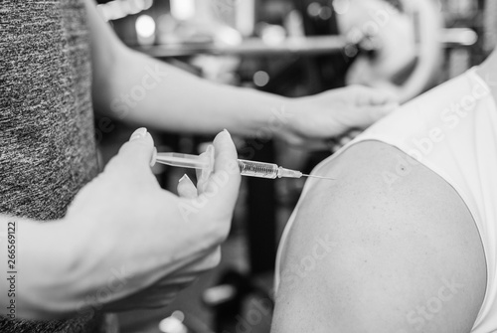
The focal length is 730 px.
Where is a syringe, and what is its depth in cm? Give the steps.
Position in the image: (242, 165)
Endpoints: (156, 157), (333, 179)
Span in pixels = √((333 − 156)² + (179 − 157)²) = 178 px
Real span ≈ 12.3 cm
Distance from the camera = focal length × real span ÷ span in pixels = 730 × 12.3 ÷ 178 = 50.4 cm
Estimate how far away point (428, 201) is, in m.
0.52
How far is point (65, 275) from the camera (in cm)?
37.9
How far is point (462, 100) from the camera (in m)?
0.58
